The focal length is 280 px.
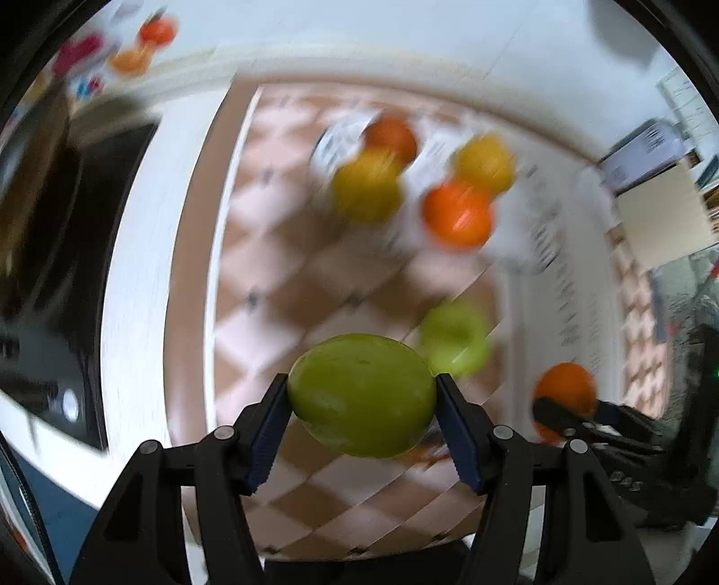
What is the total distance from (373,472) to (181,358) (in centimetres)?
19.8

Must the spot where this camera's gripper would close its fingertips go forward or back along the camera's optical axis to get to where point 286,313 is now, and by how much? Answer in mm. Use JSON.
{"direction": "forward", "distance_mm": 94}

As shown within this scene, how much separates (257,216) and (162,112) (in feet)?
0.853

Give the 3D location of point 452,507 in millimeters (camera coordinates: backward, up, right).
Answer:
(-216, -207, 93)

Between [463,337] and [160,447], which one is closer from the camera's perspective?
[160,447]

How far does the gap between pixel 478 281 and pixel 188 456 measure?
26.8 centimetres

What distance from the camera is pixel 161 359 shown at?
0.653 ft

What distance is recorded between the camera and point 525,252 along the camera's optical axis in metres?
0.250

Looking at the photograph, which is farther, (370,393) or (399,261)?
(399,261)

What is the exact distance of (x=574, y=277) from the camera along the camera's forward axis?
0.934ft

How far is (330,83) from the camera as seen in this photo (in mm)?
275

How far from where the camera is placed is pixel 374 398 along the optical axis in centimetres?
9.0

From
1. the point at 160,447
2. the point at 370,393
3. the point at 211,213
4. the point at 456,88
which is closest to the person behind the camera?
the point at 160,447

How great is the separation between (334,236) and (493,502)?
0.229 meters

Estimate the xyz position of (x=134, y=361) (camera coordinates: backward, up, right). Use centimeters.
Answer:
(-19.3, -5.3, -21.7)

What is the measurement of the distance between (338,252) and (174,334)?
168 millimetres

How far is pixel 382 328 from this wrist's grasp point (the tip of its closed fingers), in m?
0.107

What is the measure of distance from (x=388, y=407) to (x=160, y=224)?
274 mm

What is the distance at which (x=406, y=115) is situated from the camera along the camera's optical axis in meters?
0.282

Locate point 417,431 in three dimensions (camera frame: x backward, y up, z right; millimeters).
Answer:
(-94, -47, 21)

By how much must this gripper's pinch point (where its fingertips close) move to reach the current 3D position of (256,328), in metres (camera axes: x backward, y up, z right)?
(-0.088, 0.016, -0.087)

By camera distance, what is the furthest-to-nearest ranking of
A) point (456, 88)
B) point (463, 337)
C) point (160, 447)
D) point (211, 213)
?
1. point (456, 88)
2. point (211, 213)
3. point (463, 337)
4. point (160, 447)

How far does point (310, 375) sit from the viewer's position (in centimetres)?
9.6

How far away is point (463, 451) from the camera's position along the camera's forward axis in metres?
0.071

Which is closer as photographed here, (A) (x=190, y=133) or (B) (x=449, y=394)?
(B) (x=449, y=394)

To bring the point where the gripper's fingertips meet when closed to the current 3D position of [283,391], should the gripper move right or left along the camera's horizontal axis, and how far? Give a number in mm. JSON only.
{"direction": "left", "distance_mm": 30}

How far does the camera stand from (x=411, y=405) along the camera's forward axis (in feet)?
0.301
